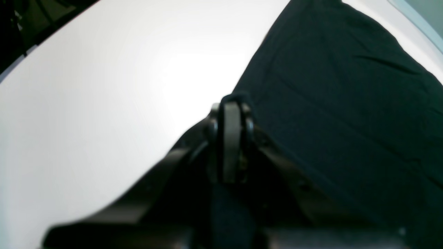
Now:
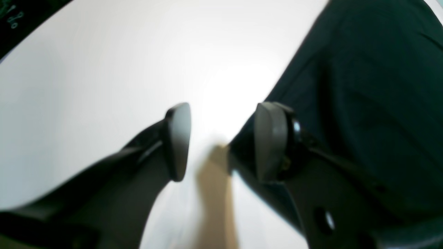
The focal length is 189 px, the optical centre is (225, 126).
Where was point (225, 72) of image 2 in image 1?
[162, 119]
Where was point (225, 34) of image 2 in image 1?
[162, 82]
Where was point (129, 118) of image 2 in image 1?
[66, 177]
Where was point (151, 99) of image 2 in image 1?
[88, 155]
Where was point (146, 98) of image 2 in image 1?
[83, 155]
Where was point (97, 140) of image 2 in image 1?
[33, 204]
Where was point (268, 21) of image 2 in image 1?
[204, 64]
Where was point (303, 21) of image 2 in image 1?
[237, 61]
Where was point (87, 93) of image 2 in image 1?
[23, 157]
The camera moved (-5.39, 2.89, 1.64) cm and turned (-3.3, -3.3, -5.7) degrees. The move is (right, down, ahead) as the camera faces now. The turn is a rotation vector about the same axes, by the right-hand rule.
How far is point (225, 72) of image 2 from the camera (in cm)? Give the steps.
Same point in image 1: (162, 119)
Lens distortion: small
Corrected for the turn = (162, 119) rotated by (3.3, 3.3, 5.7) degrees = (175, 103)
Disparity in x = 175 - 225 = -50 px
Pixels from centre = 175 - 225 = -50 px
Depth = (focal length * move right - pixels from centre * move ahead) / disparity = (189 * (-5.39) - (-50) * 1.64) / (-50) = (-1018.71 - (-82)) / (-50) = -936.71 / (-50) = 18.7 cm
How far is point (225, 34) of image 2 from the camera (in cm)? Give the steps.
Same point in image 1: (162, 82)
Lens distortion: small
Corrected for the turn = (162, 82) rotated by (3.3, 3.3, 5.7) degrees = (178, 66)
Disparity in x = 178 - 225 = -47 px
Pixels from centre = 178 - 225 = -47 px
Depth = (focal length * move right - pixels from centre * move ahead) / disparity = (189 * (-5.39) - (-47) * 1.64) / (-47) = (-1018.71 - (-77.08)) / (-47) = -941.63 / (-47) = 20.0 cm
